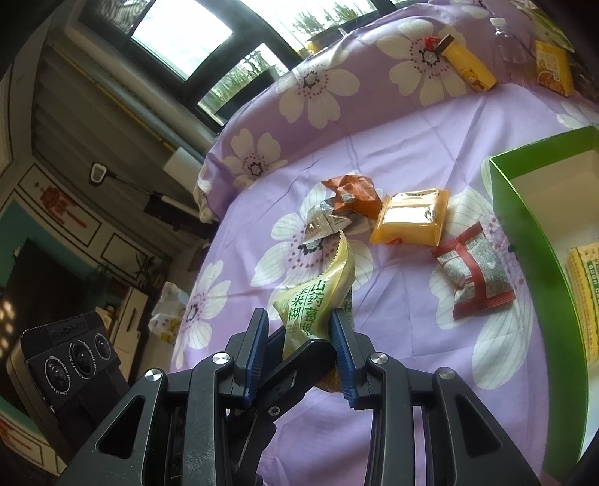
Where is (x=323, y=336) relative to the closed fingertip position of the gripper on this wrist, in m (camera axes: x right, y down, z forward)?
(0.011, 0.003, -0.021)

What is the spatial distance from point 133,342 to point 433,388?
2223 mm

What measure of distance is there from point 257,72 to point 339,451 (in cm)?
146.5

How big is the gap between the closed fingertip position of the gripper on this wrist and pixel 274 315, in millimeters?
191

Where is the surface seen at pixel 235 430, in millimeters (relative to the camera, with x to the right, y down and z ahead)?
(-23, 64, 65)

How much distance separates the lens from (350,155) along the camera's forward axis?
0.411 m

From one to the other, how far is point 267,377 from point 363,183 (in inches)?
10.79

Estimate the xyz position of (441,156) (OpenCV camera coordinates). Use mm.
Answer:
(206, -144, 264)

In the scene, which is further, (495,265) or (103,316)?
(103,316)

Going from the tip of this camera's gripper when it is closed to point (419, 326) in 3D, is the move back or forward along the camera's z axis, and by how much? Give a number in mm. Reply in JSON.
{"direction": "forward", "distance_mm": 55}

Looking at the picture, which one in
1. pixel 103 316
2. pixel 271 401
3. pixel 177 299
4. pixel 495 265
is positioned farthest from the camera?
pixel 103 316

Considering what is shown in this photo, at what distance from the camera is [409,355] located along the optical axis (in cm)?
17.5

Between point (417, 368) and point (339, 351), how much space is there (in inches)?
4.92

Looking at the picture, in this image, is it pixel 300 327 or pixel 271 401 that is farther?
pixel 300 327

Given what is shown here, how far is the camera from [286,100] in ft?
1.626

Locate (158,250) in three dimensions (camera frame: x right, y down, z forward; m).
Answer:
(-1.467, -0.054, 2.109)

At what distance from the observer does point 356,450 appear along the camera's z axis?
14.4cm

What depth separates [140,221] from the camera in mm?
1785

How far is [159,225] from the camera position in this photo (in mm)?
1807

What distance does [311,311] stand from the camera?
11.0cm

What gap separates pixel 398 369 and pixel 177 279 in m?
2.078

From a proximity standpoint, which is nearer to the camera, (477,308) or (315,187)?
(477,308)

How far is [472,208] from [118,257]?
2.565 m

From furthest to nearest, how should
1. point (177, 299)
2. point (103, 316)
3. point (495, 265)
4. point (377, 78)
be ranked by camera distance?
point (103, 316) → point (177, 299) → point (377, 78) → point (495, 265)

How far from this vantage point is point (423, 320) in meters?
0.185

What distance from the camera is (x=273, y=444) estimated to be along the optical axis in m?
0.190

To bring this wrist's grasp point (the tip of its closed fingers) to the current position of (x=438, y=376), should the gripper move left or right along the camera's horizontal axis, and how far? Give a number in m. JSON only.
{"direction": "right", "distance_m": 0.049}
